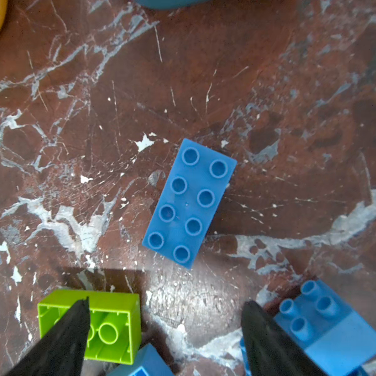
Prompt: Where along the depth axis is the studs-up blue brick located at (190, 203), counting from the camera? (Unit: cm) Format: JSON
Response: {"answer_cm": 12.0}

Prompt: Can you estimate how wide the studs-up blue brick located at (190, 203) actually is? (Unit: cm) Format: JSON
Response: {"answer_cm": 3.2}

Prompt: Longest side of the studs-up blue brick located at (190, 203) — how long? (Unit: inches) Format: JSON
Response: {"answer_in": 2.5}

